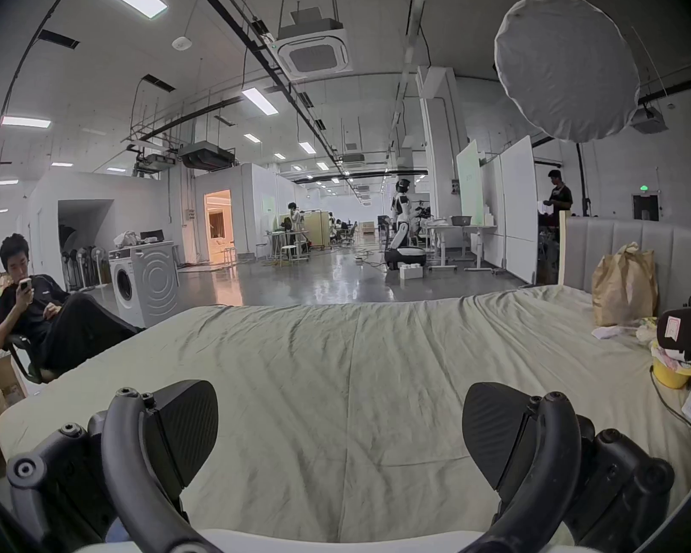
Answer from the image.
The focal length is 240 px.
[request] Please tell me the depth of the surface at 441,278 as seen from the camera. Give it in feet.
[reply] Maybe 10.9 ft.
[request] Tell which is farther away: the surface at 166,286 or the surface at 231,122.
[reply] Probably the surface at 231,122.
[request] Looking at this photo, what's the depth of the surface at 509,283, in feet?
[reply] 9.0 ft.
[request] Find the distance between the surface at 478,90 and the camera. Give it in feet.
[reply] It's about 15.8 ft away.
